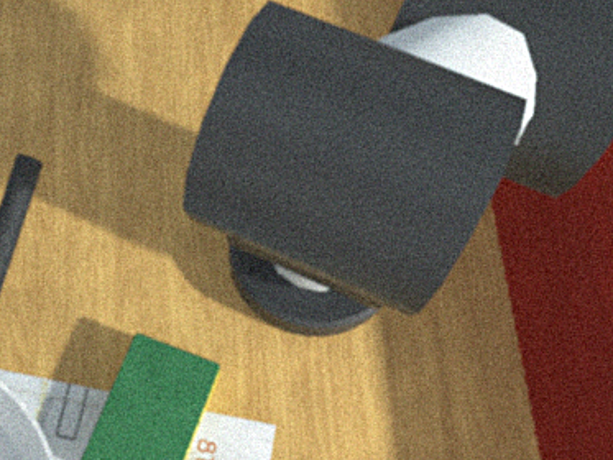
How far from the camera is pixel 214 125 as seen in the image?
0.29 metres

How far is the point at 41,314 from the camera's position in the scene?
0.55 m

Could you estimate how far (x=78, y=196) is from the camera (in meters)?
0.60

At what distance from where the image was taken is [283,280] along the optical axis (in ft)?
1.83

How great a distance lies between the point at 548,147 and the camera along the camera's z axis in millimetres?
383

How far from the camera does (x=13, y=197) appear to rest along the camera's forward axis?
515 millimetres

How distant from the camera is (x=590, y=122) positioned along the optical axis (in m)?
0.37

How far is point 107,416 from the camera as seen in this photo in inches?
19.66

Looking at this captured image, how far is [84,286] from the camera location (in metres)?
0.57
